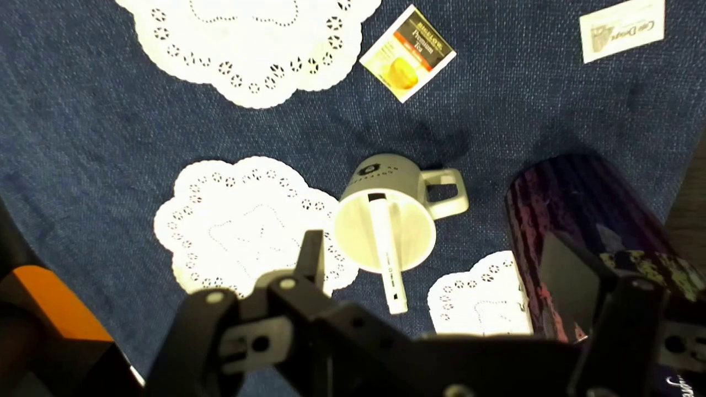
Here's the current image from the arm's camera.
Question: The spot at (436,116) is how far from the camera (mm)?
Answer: The spot at (436,116) sits about 383 millimetres away.

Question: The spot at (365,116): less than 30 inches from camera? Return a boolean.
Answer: True

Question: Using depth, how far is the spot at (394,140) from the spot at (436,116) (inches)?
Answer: About 1.9 inches.

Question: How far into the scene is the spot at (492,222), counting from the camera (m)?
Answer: Approximately 0.448 metres.

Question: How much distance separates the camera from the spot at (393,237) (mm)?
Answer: Maybe 378 millimetres.

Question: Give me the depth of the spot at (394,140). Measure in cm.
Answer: About 40.1 centimetres from the camera.

